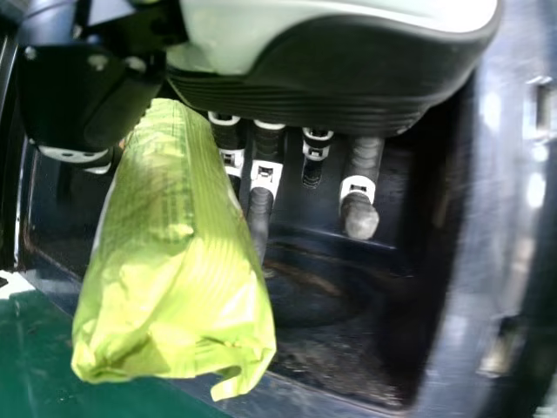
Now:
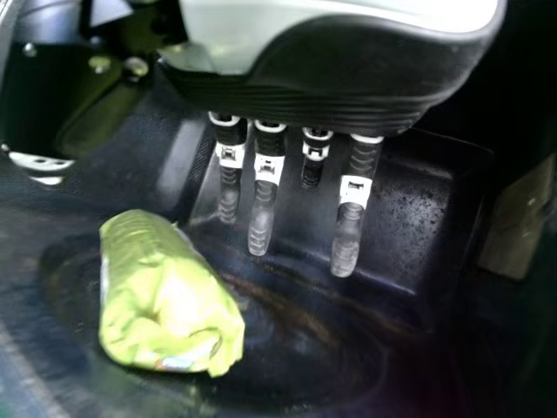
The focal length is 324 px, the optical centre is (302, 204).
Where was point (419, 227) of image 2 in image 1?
[390, 197]
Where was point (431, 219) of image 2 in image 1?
[398, 190]
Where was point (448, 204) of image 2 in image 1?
[410, 176]
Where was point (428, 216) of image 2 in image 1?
[395, 187]
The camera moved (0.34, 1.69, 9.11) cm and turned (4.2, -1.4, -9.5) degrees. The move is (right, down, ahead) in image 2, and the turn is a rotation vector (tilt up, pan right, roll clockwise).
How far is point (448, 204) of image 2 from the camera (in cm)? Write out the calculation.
In image 1: (410, 176)
Lens distortion: too large to triangulate
Depth ≈ 29.8 cm
